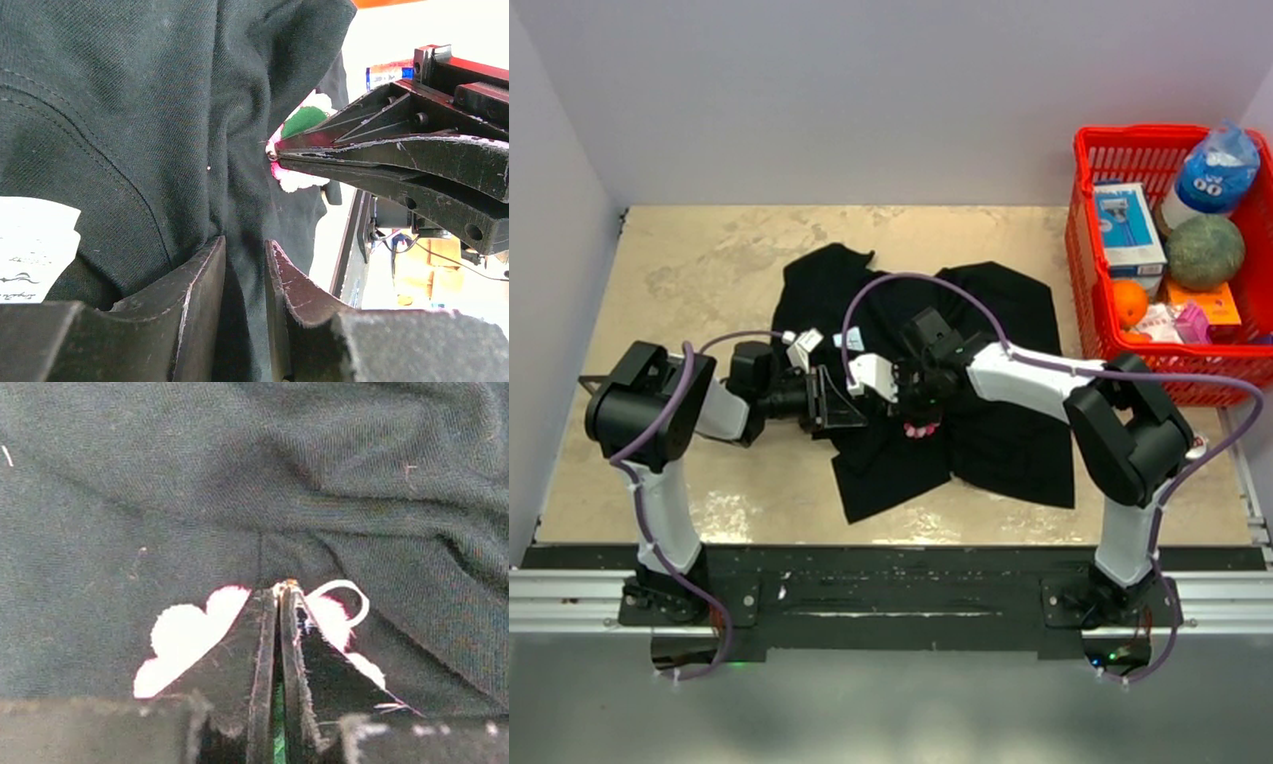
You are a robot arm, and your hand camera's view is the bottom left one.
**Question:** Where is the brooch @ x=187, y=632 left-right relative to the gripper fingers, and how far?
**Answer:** left: 2.3 centimeters

